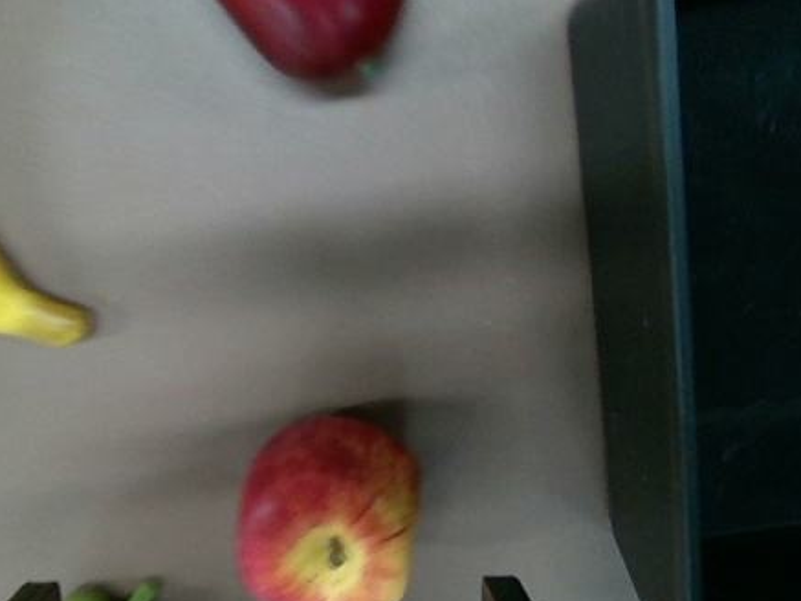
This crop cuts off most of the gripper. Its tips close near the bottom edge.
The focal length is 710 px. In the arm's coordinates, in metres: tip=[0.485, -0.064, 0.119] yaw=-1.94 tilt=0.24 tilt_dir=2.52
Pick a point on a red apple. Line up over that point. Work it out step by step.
Red apple: pixel (334, 484)
Going straight down, the gripper lands at: (313, 382)
Gap right in the picture ≈ 0.011 m
Gap up in the picture ≈ -0.014 m
Picture right, in the arm's axes = (cos(yaw), sin(yaw)) = (cos(-1.94), sin(-1.94)) = (-0.361, -0.933)
Picture up, in the arm's axes = (-sin(yaw), cos(yaw)) = (0.933, -0.361)
Move = gap right × picture right + gap up × picture up = 0.011 × (-0.361, -0.933) + (-0.014) × (0.933, -0.361) = (-0.017, -0.005) m
Target = tip + move = (0.485, -0.064) + (-0.017, -0.005) = (0.468, -0.069) m
Length of the move = √((-0.017)² + (-0.005)²) = 0.018 m
Lined up to begin with (within 0.02 m)? 0.018 < 0.02, so yes
